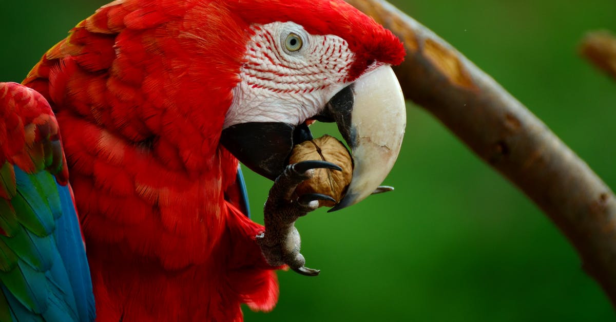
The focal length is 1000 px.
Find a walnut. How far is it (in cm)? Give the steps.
Pixel: (324, 175)
Edge pixels: (314, 138), (336, 203)
Span in pixels = √((336 − 314)² + (203 − 138)²) = 69 px
True span ≈ 3.4 cm
Distance from the camera = focal length × true span ÷ span in pixels = 1000 × 3.4 ÷ 69 = 49.3 cm
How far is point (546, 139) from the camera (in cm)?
66.6
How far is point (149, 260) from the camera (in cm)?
51.8
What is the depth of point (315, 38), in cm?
50.5
